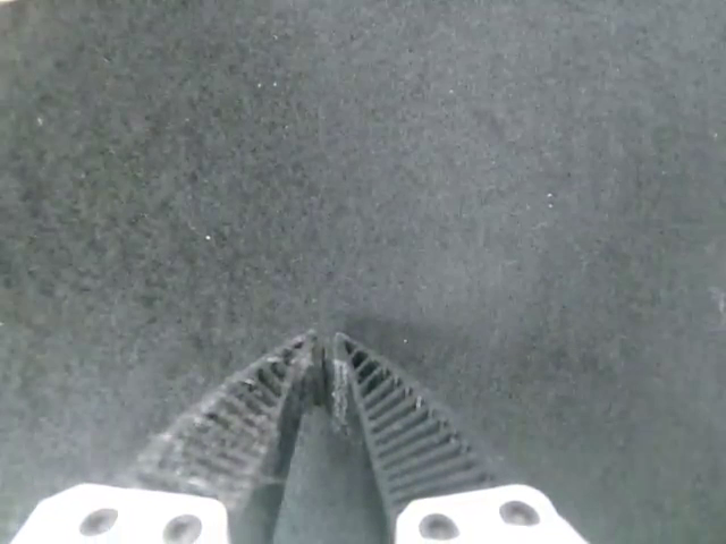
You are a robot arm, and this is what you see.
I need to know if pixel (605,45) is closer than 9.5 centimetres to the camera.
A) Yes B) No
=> B
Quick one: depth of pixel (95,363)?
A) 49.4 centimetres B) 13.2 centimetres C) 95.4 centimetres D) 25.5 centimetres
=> B
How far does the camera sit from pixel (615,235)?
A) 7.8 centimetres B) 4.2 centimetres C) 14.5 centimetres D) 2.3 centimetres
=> C
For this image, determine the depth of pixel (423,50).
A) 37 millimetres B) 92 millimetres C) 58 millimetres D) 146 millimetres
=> D
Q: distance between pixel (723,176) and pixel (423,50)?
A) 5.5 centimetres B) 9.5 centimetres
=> B
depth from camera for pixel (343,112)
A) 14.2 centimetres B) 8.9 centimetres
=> A
